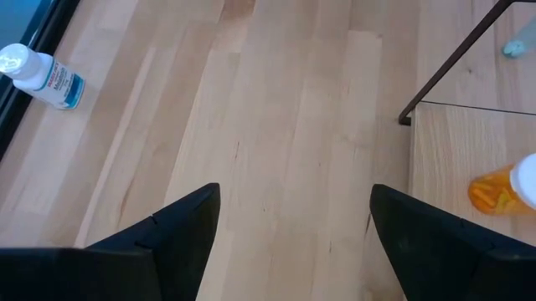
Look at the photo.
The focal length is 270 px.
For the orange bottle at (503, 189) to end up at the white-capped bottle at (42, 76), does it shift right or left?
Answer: Left.
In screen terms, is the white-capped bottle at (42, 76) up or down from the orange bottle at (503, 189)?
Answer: Up.
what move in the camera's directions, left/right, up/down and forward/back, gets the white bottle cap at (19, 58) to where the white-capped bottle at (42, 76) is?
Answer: Right 1.0 centimeters; down 1.6 centimeters; forward 1.8 centimeters.
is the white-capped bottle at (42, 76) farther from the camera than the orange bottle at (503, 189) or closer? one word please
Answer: Farther.
